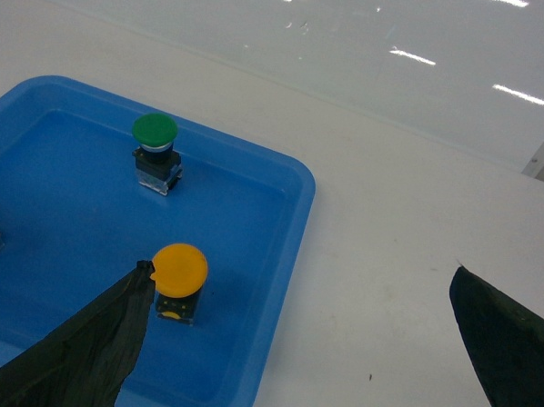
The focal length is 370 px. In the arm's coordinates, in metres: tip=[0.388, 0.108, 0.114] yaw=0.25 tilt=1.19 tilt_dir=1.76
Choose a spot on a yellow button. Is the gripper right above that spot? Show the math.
Yellow button: at (179, 269)
Going straight down, the gripper lands at: (237, 397)
Offset right in the picture ≈ -0.047 m
Offset up in the picture ≈ 0.065 m
Picture right, in the arm's axes = (cos(yaw), sin(yaw)) = (cos(0.25), sin(0.25)) = (0.969, 0.247)
Picture up, in the arm's axes = (-sin(yaw), cos(yaw)) = (-0.247, 0.969)
Move = offset right · picture right + offset up · picture up = -0.047 · (0.969, 0.247) + 0.065 · (-0.247, 0.969) = (-0.062, 0.051) m
Goal = tip + move = (0.388, 0.108) + (-0.062, 0.051) = (0.326, 0.159) m
Length of the move = √((-0.062)² + 0.051²) = 0.080 m
Lined up (within 0.02 m)? 0.080 ≥ 0.02, so no
